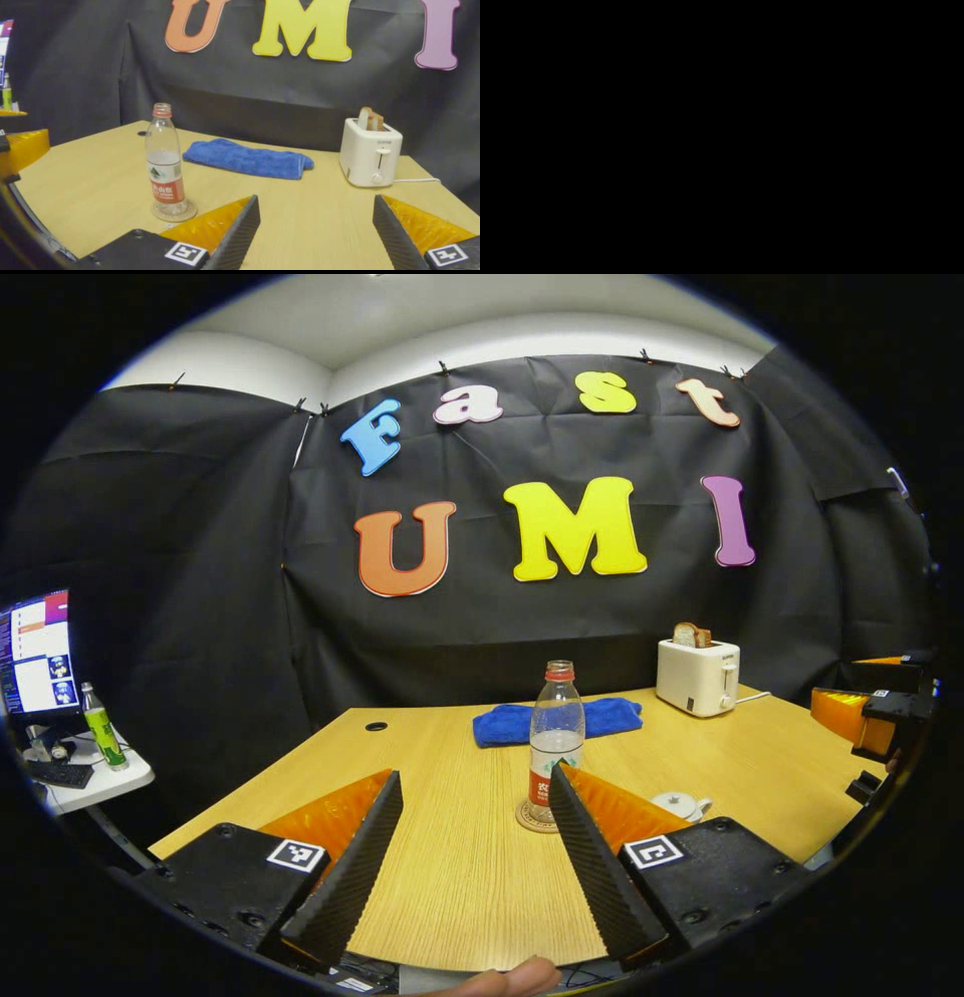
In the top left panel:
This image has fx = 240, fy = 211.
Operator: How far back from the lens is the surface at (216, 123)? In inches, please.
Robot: 36.8
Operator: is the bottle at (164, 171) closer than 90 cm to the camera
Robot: yes
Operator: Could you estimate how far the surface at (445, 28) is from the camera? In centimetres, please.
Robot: 43.8
